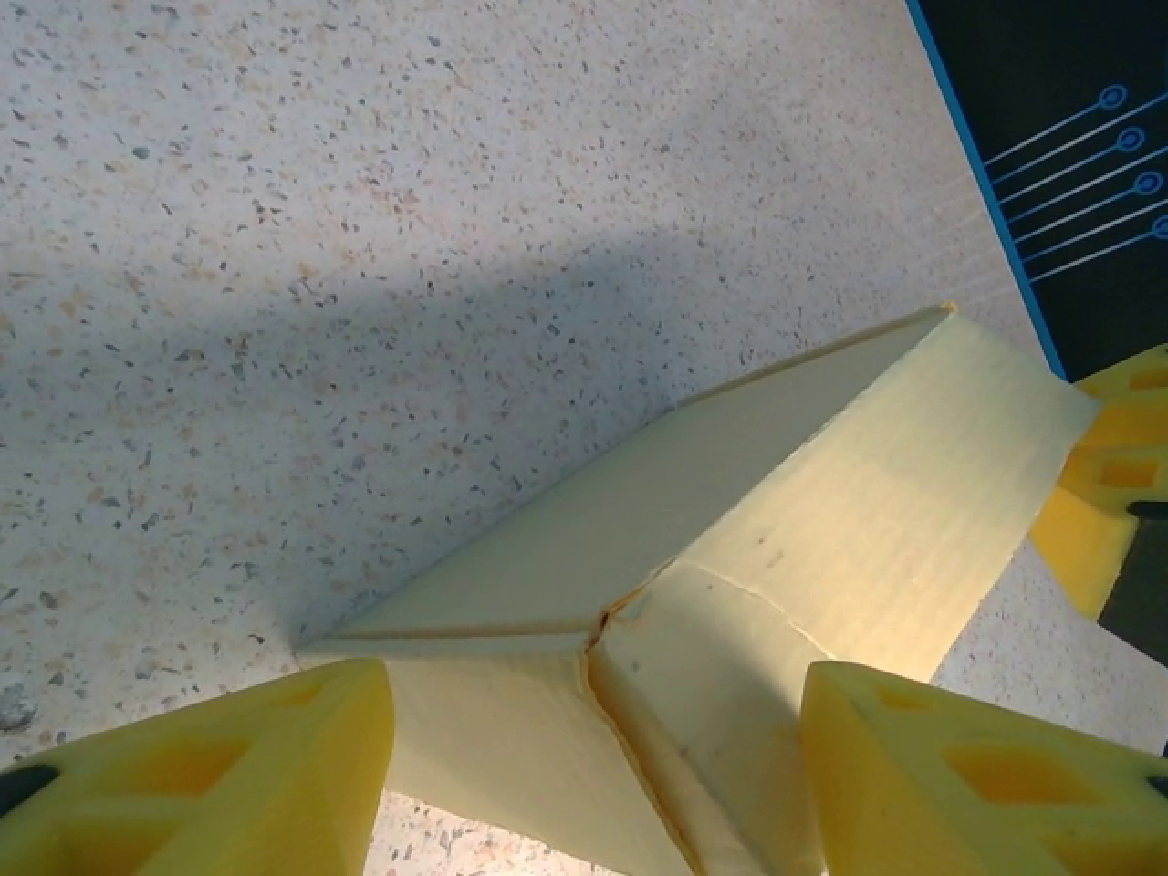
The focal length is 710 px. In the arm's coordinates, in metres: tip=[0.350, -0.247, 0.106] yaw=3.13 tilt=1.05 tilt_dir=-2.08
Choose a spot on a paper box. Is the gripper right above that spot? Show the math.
Paper box: pixel (730, 548)
Going straight down, the gripper lands at: (593, 698)
Offset right in the image ≈ 0.020 m
Offset up in the image ≈ 0.021 m
Image right, in the arm's axes = (cos(yaw), sin(yaw)) = (cos(3.13), sin(3.13)) = (-1.000, 0.012)
Image up, in the arm's axes = (-sin(yaw), cos(yaw)) = (-0.012, -1.000)
Move = offset right · image right + offset up · image up = 0.020 · (-1.000, 0.012) + 0.021 · (-0.012, -1.000) = (-0.020, -0.021) m
Target = tip + move = (0.350, -0.247) + (-0.020, -0.021) = (0.330, -0.268) m
Distance to move = √((-0.020)² + (-0.021)²) = 0.029 m
Lined up (within 0.02 m)? 0.029 ≥ 0.02, so no
